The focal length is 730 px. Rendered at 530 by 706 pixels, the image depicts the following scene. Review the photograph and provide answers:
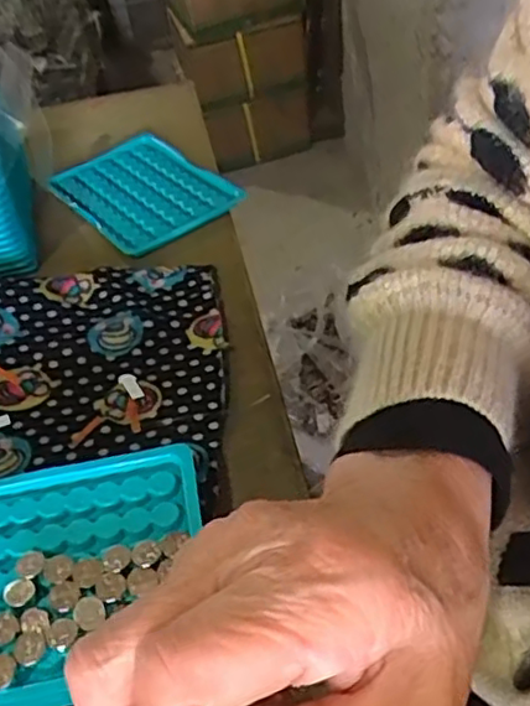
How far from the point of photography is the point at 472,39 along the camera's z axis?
1.299 meters

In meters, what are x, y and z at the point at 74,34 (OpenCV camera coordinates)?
(-0.438, -0.733, 1.689)

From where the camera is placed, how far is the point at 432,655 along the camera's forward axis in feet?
0.562

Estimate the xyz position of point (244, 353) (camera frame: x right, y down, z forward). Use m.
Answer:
(-0.011, 0.001, 0.391)

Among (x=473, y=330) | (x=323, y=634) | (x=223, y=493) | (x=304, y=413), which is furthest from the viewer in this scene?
(x=304, y=413)

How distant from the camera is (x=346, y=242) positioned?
64.61 inches

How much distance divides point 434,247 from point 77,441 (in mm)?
188

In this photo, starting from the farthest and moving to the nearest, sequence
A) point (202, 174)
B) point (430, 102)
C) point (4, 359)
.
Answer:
1. point (430, 102)
2. point (202, 174)
3. point (4, 359)

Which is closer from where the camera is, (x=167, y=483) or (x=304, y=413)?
(x=167, y=483)

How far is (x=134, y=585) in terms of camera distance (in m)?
0.259

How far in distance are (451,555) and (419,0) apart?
1466mm

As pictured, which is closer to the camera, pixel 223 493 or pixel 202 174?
pixel 223 493

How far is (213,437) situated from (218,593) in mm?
189

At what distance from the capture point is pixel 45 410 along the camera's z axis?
36.9cm

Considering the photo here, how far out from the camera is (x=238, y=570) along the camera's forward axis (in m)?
0.161

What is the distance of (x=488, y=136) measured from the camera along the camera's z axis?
0.310 m

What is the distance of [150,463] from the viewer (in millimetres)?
307

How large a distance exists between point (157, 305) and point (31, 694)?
22.8 cm

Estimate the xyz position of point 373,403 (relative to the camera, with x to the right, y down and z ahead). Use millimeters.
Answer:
(38, 18, 258)

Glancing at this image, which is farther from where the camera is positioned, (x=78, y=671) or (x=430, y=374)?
(x=430, y=374)

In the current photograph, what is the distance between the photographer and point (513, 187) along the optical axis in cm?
30.8

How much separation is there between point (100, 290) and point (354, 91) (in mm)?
1425

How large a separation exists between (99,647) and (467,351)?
6.50 inches
